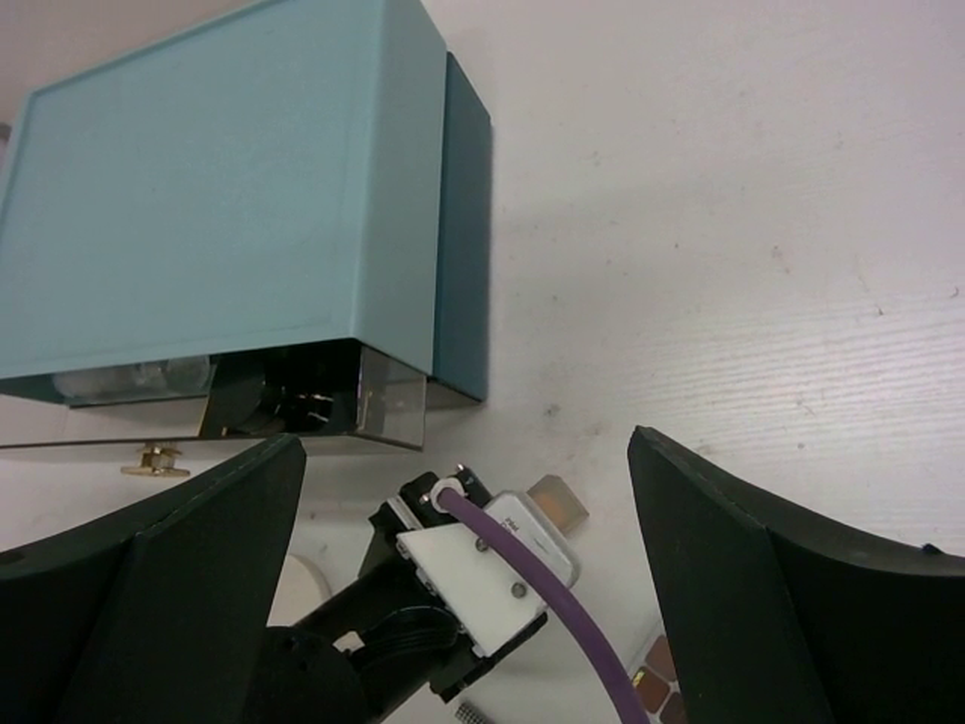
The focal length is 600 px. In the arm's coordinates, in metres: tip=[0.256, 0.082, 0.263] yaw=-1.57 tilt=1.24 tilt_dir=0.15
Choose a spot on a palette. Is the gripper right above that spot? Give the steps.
Palette: at (655, 671)
Going straight down, the gripper lands at: (635, 517)
Error right in the picture ≈ 0.004 m
Error up in the picture ≈ -0.084 m
Picture right, in the arm's axes = (cos(yaw), sin(yaw)) = (cos(-1.57), sin(-1.57)) = (0.001, -1.000)
Picture up, in the arm's axes = (-sin(yaw), cos(yaw)) = (1.000, 0.001)
Move = error right × picture right + error up × picture up = 0.004 × (0.001, -1.000) + (-0.084) × (1.000, 0.001) = (-0.084, -0.004) m
New position = tip + move = (0.256, 0.082) + (-0.084, -0.004) = (0.172, 0.078) m
Distance to move = √((-0.084)² + (-0.004)²) = 0.084 m
Lined up (within 0.02 m)? 0.084 ≥ 0.02, so no
